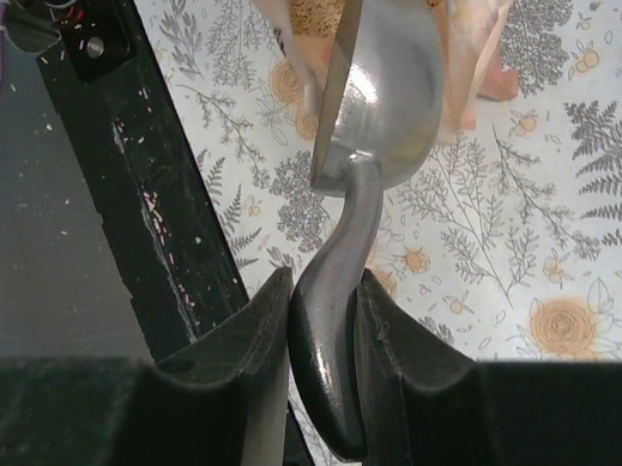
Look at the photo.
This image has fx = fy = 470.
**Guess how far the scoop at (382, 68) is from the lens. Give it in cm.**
15.3

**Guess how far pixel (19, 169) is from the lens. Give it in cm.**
50.9

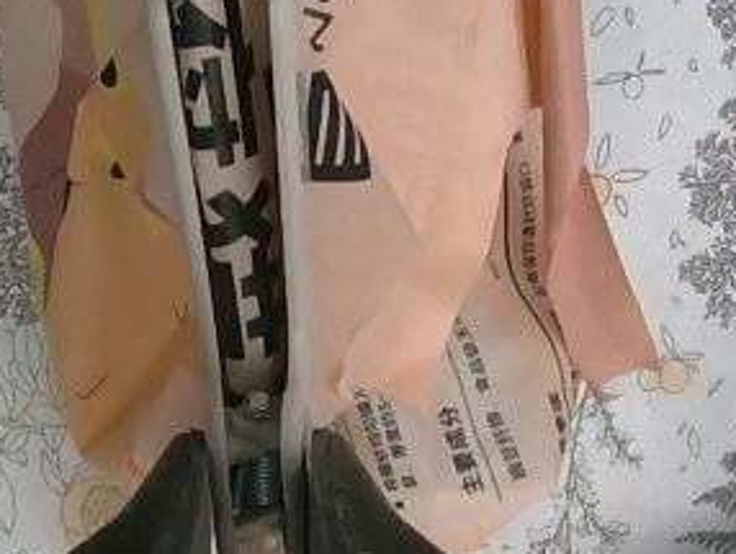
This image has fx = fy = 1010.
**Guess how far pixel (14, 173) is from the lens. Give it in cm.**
26.7

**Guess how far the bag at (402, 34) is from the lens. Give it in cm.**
17.6

